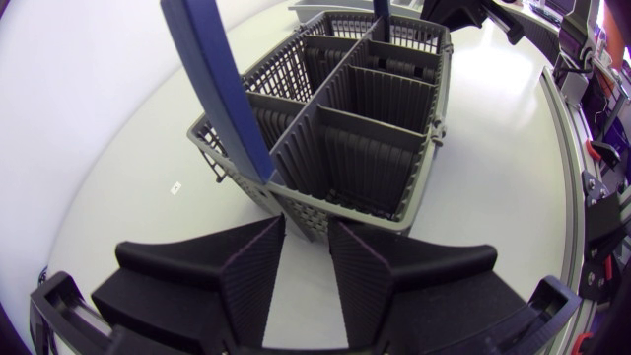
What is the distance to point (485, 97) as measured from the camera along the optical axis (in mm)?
252

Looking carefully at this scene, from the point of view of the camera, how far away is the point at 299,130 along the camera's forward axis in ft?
0.471

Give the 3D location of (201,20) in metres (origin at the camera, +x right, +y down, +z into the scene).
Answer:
(-0.031, -0.042, 0.052)

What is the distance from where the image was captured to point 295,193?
11.0 centimetres

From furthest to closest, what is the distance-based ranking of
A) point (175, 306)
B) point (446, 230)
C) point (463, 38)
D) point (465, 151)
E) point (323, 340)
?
point (463, 38)
point (465, 151)
point (446, 230)
point (323, 340)
point (175, 306)

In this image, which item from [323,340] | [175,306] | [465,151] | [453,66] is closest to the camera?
[175,306]

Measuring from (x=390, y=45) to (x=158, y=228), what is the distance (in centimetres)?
34.3

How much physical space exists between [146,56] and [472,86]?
2.427 ft

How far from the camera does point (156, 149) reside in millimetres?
338

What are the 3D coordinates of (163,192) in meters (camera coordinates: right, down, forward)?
(-0.208, 0.046, 0.275)

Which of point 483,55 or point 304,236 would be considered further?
point 483,55

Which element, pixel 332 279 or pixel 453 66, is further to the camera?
pixel 453 66

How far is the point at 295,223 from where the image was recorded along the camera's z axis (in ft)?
0.511

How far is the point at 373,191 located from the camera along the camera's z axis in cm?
17.4

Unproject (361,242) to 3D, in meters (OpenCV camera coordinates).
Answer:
(0.017, 0.025, 0.065)

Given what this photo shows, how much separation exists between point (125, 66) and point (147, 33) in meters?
0.108

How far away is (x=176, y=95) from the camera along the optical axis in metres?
0.435

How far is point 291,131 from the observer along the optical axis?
0.138m

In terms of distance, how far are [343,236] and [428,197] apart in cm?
15.6

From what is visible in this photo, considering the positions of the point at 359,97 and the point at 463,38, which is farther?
the point at 463,38

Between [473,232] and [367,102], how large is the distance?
0.537 feet

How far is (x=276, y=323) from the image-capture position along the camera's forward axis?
0.523ft

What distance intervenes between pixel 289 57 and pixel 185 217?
22.1 centimetres
